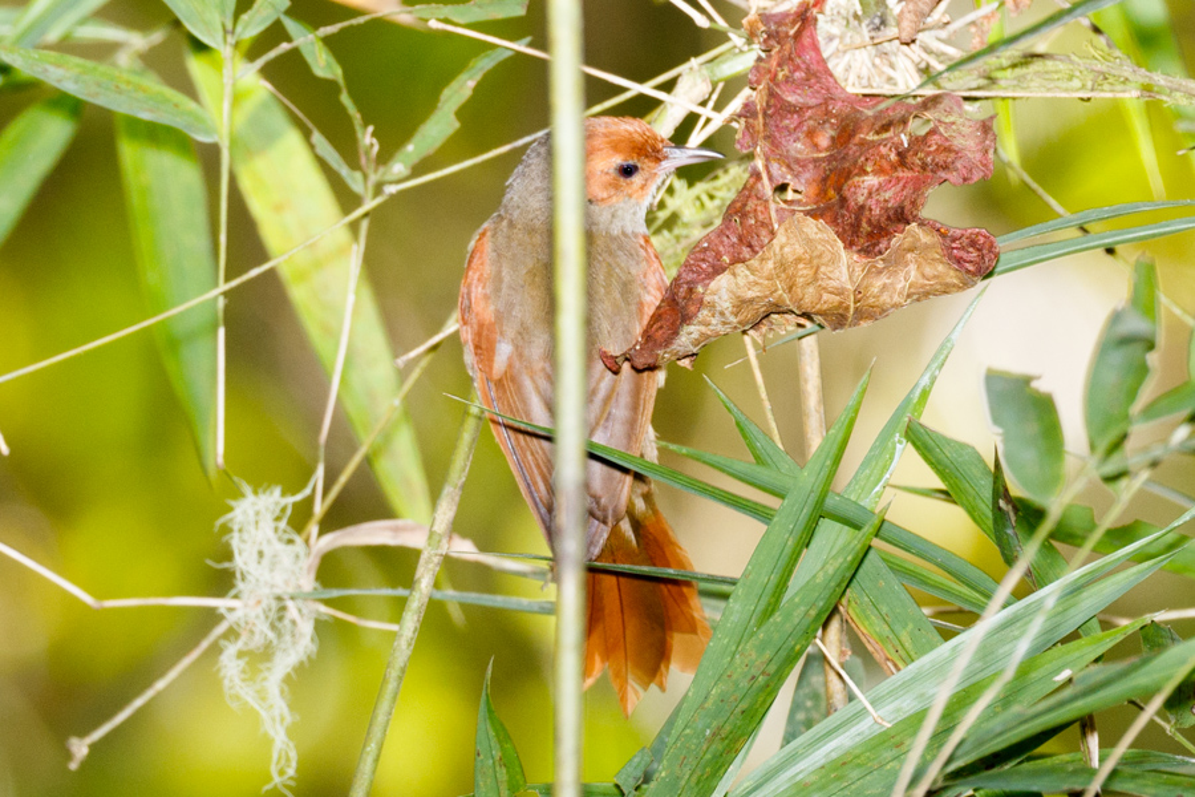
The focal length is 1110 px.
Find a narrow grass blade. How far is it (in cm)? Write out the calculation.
Position in the image: (320, 275)
Endpoints: (209, 52), (428, 518)
Apparent size = √((428 − 209)² + (518 − 52)²) = 515 px
Actual size ≈ 12.5 cm
Distance from the camera = focal length × actual size / apparent size = 1110 × 12.5 / 515 = 26.9 cm
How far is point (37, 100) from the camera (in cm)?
26.0
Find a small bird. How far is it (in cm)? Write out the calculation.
Position in the image: (614, 399)
Endpoints: (545, 138), (630, 712)
Apparent size = √((630 − 545)² + (712 − 138)²) = 580 px
Actual size ≈ 13.7 cm
Distance from the camera = focal length × actual size / apparent size = 1110 × 13.7 / 580 = 26.2 cm
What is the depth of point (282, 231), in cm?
26.1
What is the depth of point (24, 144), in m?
0.253
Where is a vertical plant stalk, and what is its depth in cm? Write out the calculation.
Position in the image: (223, 234)
Endpoints: (219, 469), (227, 31)
Apparent size = √((227 − 219)² + (469 − 31)²) = 438 px
Actual size ≈ 8.9 cm
Distance from the camera = focal length × actual size / apparent size = 1110 × 8.9 / 438 = 22.6 cm
